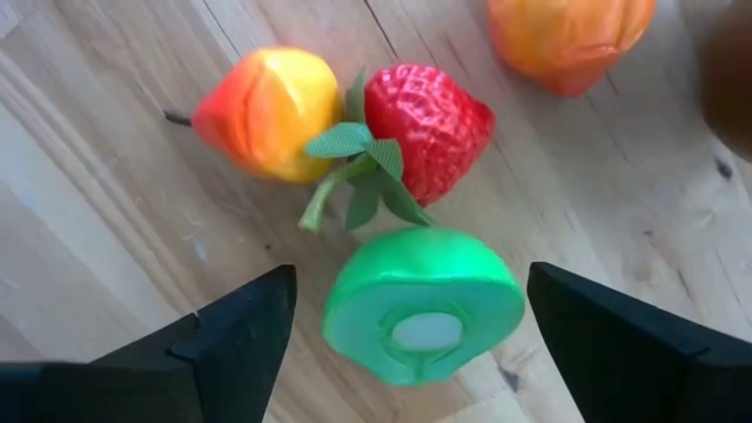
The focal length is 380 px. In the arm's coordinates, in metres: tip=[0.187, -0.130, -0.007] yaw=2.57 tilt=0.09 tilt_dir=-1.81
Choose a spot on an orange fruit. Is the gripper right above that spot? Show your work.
Orange fruit: at (570, 37)
Going straight down, the gripper lands at: (419, 275)
Gap right in the picture ≈ 0.025 m
Gap up in the picture ≈ 0.060 m
Picture right, in the arm's axes = (cos(yaw), sin(yaw)) = (cos(2.57), sin(2.57)) = (-0.841, 0.541)
Picture up, in the arm's axes = (-sin(yaw), cos(yaw)) = (-0.541, -0.841)
Move = gap right × picture right + gap up × picture up = 0.025 × (-0.841, 0.541) + 0.060 × (-0.541, -0.841) = (-0.053, -0.037) m
Target = tip + move = (0.187, -0.130) + (-0.053, -0.037) = (0.134, -0.167) m
Distance to move = √((-0.053)² + (-0.037)²) = 0.065 m
Lined up (within 0.02 m)? 0.065 ≥ 0.02, so no
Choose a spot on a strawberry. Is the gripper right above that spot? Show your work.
Strawberry: at (429, 122)
Going straight down, the gripper lands at: (419, 275)
Gap right in the picture ≈ -0.001 m
Gap up in the picture ≈ 0.044 m
Picture right, in the arm's axes = (cos(yaw), sin(yaw)) = (cos(2.57), sin(2.57)) = (-0.841, 0.541)
Picture up, in the arm's axes = (-sin(yaw), cos(yaw)) = (-0.541, -0.841)
Move = gap right × picture right + gap up × picture up = -0.001 × (-0.841, 0.541) + 0.044 × (-0.541, -0.841) = (-0.023, -0.038) m
Target = tip + move = (0.187, -0.130) + (-0.023, -0.038) = (0.164, -0.168) m
Distance to move = √((-0.023)² + (-0.038)²) = 0.044 m
Lined up (within 0.02 m)? 0.044 ≥ 0.02, so no
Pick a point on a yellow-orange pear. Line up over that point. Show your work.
Yellow-orange pear: at (264, 112)
Going straight down, the gripper lands at: (419, 275)
Gap right in the picture ≈ -0.033 m
Gap up in the picture ≈ 0.046 m
Picture right, in the arm's axes = (cos(yaw), sin(yaw)) = (cos(2.57), sin(2.57)) = (-0.841, 0.541)
Picture up, in the arm's axes = (-sin(yaw), cos(yaw)) = (-0.541, -0.841)
Move = gap right × picture right + gap up × picture up = -0.033 × (-0.841, 0.541) + 0.046 × (-0.541, -0.841) = (0.003, -0.057) m
Target = tip + move = (0.187, -0.130) + (0.003, -0.057) = (0.190, -0.187) m
Distance to move = √(0.003² + (-0.057)²) = 0.057 m
Lined up before the move (within 0.02 m)? 0.057 ≥ 0.02, so no
